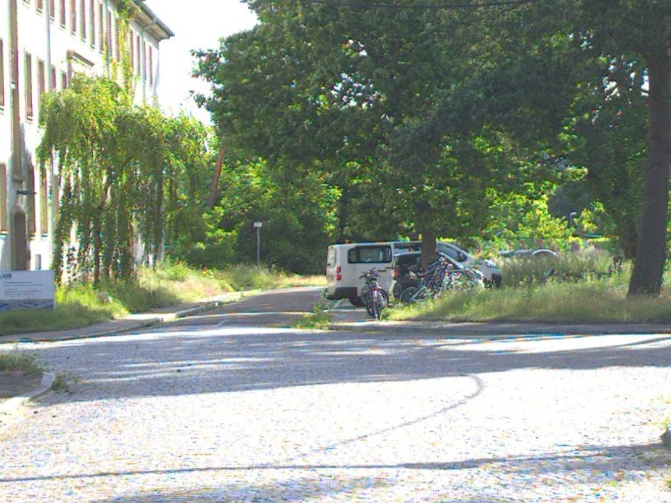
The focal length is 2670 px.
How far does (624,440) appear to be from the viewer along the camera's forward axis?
69.1 ft

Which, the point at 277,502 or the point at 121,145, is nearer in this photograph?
the point at 277,502

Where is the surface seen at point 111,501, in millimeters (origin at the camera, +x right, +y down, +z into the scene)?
(-1365, 1513, 16289)

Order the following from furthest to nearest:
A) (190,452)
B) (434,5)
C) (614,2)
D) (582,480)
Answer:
(434,5), (614,2), (190,452), (582,480)

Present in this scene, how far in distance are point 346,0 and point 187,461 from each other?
4879 cm

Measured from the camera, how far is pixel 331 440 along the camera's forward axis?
2062cm

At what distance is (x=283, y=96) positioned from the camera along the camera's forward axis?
69457 mm

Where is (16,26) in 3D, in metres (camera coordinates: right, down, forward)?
(-8.78, -6.18, 74.03)

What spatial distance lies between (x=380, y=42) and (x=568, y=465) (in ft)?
176

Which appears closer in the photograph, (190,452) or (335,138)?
(190,452)

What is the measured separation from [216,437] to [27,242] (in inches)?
2107

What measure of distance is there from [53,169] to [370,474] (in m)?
63.2

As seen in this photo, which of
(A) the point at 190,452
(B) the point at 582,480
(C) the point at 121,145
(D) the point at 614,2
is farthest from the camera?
(C) the point at 121,145

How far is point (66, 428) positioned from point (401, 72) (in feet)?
141

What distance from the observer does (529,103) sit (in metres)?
53.4

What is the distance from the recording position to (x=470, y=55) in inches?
2615

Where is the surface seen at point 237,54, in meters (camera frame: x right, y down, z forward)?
(-2.53, -5.08, 69.38)

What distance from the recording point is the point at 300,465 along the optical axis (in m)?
18.5

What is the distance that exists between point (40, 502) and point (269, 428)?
6.32m

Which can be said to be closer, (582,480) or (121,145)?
(582,480)

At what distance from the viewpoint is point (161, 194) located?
262 feet

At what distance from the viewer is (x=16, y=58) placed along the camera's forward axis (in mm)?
73994

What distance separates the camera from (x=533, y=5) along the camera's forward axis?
55.1 m
